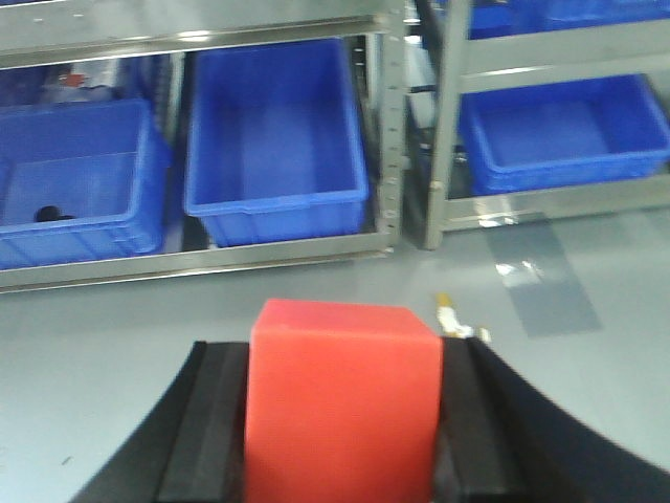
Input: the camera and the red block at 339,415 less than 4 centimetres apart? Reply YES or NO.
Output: NO
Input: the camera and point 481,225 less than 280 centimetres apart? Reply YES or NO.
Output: YES
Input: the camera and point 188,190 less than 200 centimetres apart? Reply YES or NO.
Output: YES
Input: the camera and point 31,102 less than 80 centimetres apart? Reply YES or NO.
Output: NO
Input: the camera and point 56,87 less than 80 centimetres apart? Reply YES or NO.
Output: NO
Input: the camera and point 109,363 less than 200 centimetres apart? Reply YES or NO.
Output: YES
